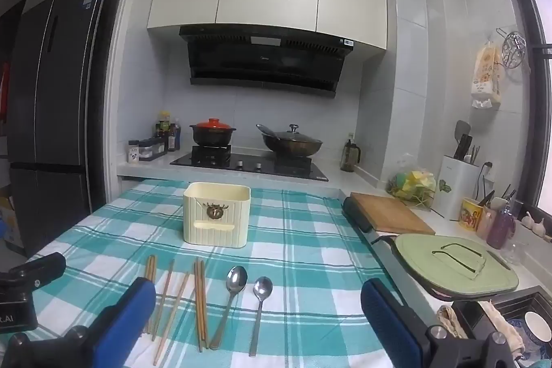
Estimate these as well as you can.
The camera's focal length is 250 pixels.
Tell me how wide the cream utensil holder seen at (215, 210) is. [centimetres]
roughly 15.6 cm

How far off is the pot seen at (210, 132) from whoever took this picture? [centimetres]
roughly 120.4 cm

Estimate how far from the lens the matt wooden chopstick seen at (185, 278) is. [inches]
roughly 18.2 in

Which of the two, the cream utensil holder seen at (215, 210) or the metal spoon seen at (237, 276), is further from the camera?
the cream utensil holder

